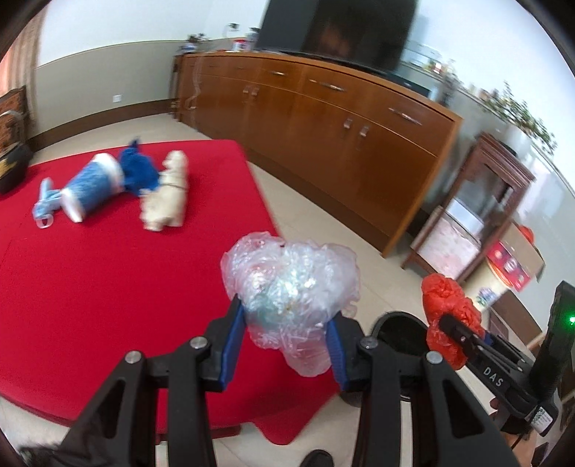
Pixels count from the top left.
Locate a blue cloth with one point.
<136, 172>

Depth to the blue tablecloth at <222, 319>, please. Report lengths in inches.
not visible

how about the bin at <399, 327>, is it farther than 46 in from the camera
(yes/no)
no

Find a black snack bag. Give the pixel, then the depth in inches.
not in the image

